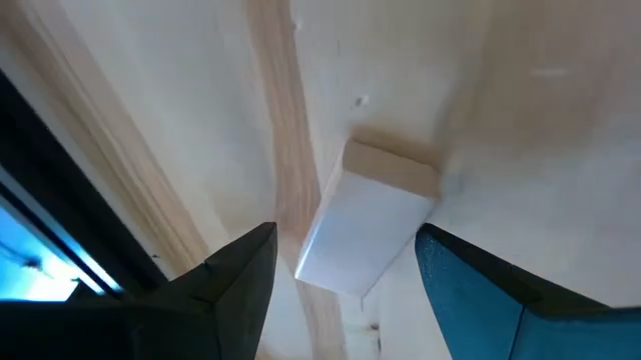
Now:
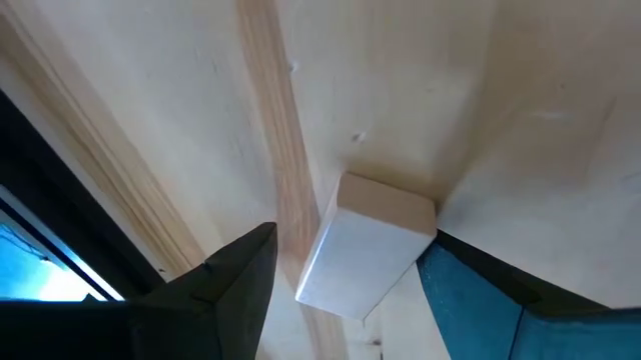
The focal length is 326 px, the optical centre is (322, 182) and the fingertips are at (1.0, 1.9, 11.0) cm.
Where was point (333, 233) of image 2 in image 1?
[336, 204]
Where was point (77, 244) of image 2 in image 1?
[76, 231]
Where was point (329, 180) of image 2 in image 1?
[331, 150]
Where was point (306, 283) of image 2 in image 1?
[305, 261]
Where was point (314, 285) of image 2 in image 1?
[313, 262]
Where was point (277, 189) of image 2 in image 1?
[277, 163]
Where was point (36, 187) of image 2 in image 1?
[35, 170]
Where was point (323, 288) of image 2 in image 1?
[321, 266]
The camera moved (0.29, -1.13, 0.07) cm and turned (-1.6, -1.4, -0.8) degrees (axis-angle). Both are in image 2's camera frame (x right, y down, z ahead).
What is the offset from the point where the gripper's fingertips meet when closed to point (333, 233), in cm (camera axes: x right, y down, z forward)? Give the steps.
Match in image 1: (336, 204)
Lens distortion: small
Corrected for the turn = (336, 204) rotated by (1.6, 1.4, 0.8) degrees = (344, 195)
Parallax in y = 195 - 233 = -38 px
Pixels from centre = 195 - 182 = 13 px
Depth = (focal length · move down - pixels from centre · move ahead) / parallax = (326 · (-1.13) - 13 · 0.07) / (-38) = (-368.38 - 0.91) / (-38) = -369.29 / (-38) = 9.7 cm
Right of the camera = (x - centre x) · depth / focal length = (333 - 322) · 9.7 / 326 = 0.3 cm
Down from the camera = (y - centre y) · depth / focal length = (233 - 182) · 9.7 / 326 = 1.5 cm
Offset = (right, down, depth) - fingertips = (0.3, 1.5, 9.7) - (1.0, 1.9, 11.0) = (-0.7, -0.4, -1.3) cm
Between the fingers? yes
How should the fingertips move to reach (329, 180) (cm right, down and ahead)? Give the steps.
Match in image 1: (331, 150)
Lens distortion: small
Corrected for the turn = (331, 150) rotated by (1.6, 1.4, 0.8) degrees = (340, 141)
Parallax in y = 141 - 180 = -39 px
Pixels from centre = 141 - 182 = -41 px
Depth = (focal length · move down - pixels from centre · move ahead) / parallax = (326 · (-1.13) - (-41) · 0.07) / (-39) = (-368.38 - (-2.87)) / (-39) = -365.51 / (-39) = 9.4 cm
Right of the camera = (x - centre x) · depth / focal length = (329 - 322) · 9.4 / 326 = 0.2 cm
Down from the camera = (y - centre y) · depth / focal length = (180 - 182) · 9.4 / 326 = -0.1 cm
Offset = (right, down, depth) - fingertips = (0.2, -0.1, 9.4) - (1.0, 1.9, 11.0) = (-0.8, -2.0, -1.6) cm
Between the fingers? no
